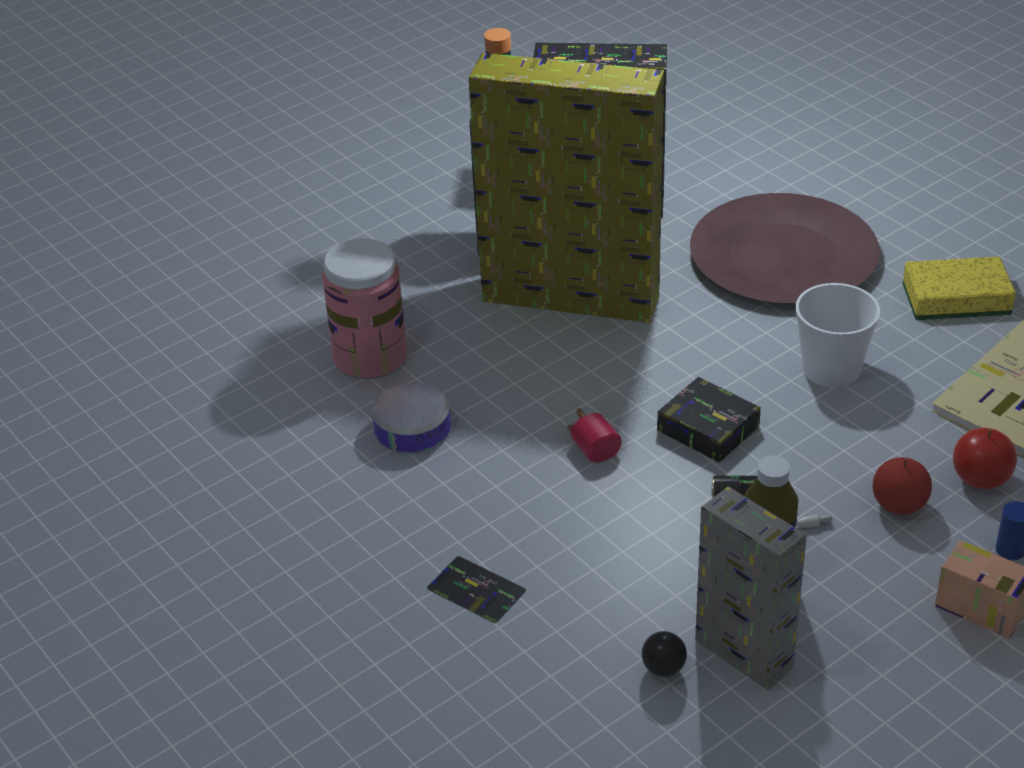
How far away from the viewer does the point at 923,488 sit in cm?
176.7

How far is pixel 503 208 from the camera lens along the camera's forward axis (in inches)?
78.86

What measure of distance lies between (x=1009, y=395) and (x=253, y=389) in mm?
844

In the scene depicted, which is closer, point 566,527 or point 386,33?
point 566,527

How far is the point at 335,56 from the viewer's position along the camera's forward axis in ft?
8.415

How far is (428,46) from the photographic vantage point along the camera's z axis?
101.45 inches

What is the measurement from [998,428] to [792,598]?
431 millimetres

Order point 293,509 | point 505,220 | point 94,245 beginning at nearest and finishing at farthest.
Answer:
point 293,509, point 505,220, point 94,245

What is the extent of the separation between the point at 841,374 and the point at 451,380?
1.437 feet

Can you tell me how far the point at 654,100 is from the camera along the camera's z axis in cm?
186.1

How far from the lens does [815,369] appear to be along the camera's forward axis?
1.946m

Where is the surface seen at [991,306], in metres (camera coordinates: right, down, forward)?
(0.558, -0.090, 2.032)

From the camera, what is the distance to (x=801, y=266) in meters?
2.124

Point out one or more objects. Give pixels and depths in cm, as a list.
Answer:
- box (982, 589): 165.0 cm
- plate (783, 246): 215.6 cm

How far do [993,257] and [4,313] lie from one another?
1.191 metres

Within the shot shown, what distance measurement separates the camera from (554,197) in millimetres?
1975

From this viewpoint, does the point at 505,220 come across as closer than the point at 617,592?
No

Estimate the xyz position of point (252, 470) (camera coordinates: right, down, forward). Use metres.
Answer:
(-0.281, 0.094, 1.888)
